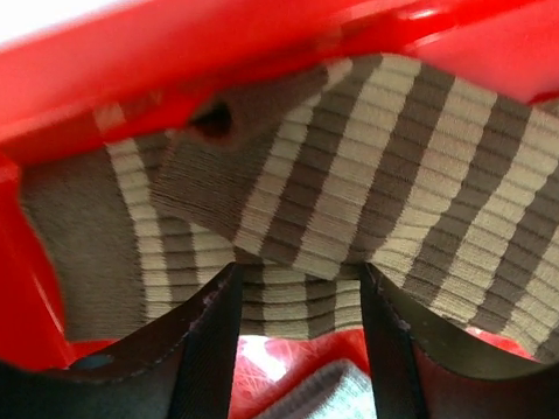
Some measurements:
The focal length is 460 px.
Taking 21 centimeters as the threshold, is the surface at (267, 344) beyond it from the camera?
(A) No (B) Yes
A
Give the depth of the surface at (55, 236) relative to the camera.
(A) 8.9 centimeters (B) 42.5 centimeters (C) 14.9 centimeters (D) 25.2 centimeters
C
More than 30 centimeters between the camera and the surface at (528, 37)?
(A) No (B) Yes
A
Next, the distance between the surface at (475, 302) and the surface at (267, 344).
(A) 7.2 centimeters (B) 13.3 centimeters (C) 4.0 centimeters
A
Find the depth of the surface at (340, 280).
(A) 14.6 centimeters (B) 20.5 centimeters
A
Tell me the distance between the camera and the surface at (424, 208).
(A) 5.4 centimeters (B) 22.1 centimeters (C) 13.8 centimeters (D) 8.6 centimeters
C
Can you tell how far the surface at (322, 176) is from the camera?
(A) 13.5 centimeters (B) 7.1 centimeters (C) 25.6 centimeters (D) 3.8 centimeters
A
